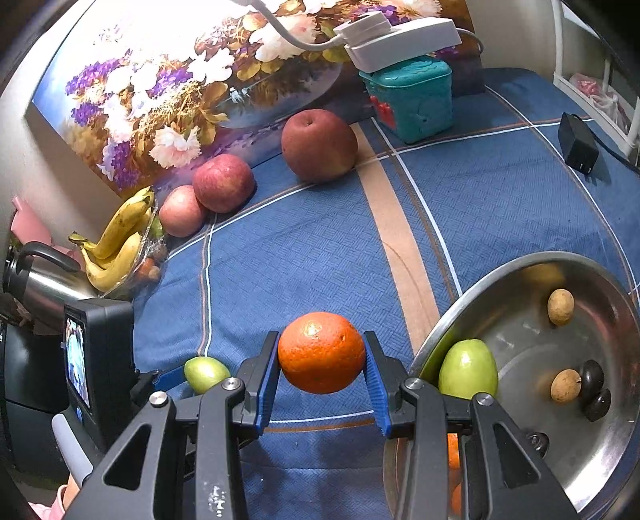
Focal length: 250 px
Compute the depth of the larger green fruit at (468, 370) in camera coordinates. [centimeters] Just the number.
11.1

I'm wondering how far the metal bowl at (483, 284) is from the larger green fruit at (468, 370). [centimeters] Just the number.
5.2

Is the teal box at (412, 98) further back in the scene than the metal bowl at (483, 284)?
yes

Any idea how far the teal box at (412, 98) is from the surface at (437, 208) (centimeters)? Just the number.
11.0

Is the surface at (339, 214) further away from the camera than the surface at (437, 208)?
yes

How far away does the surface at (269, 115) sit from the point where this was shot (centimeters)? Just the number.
25.2

